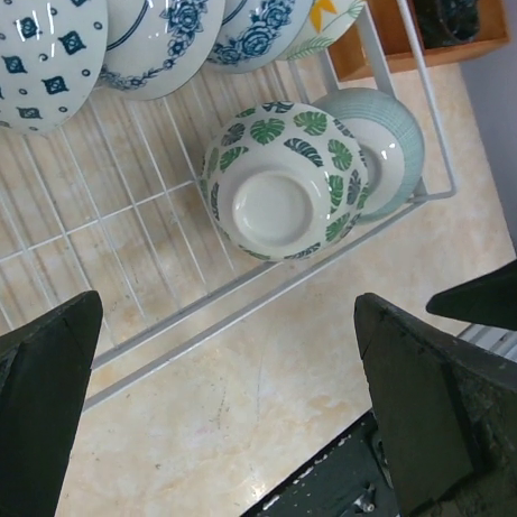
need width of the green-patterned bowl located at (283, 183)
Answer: 0.109 meters
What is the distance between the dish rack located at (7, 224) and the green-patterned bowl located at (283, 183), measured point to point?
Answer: 0.198 meters
